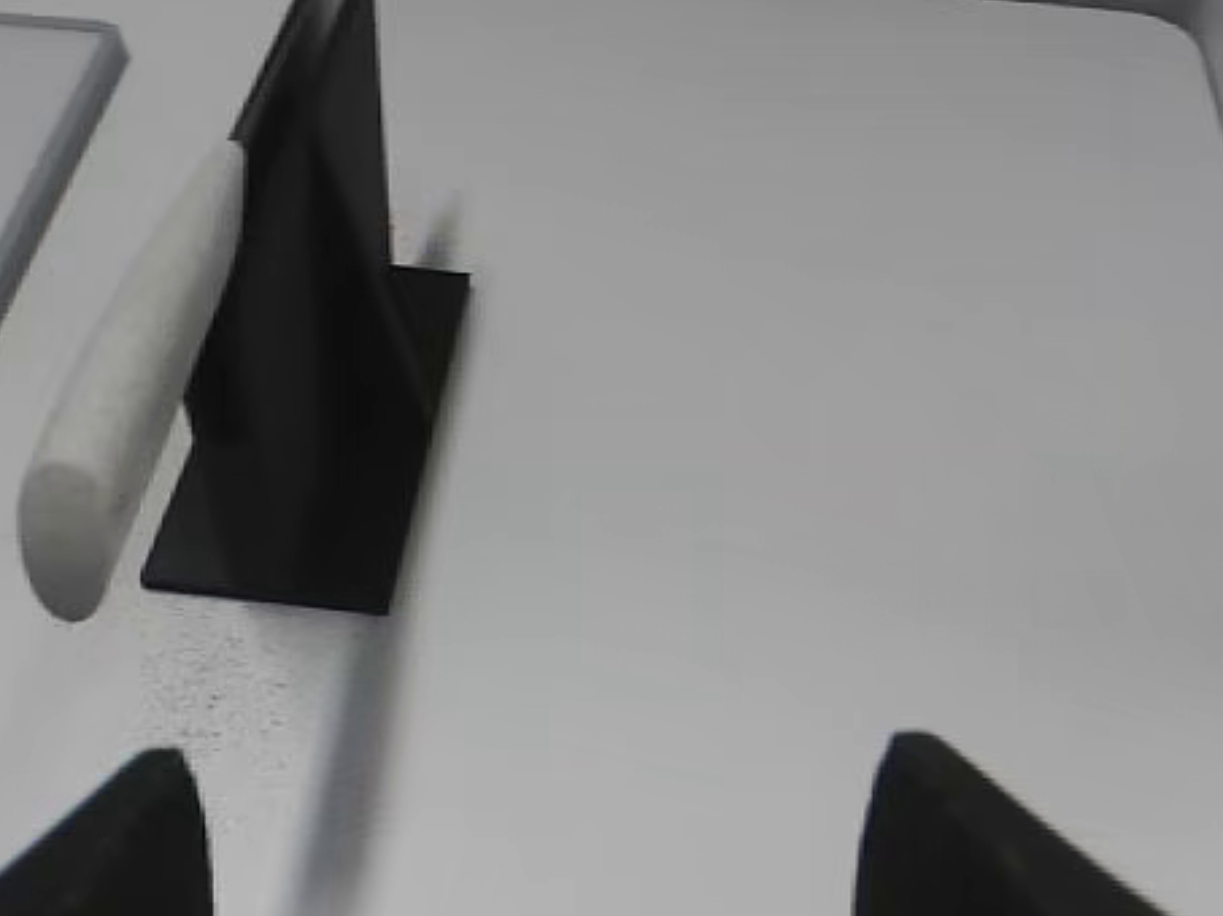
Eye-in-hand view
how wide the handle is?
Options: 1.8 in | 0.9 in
0.9 in
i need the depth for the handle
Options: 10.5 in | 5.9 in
10.5 in
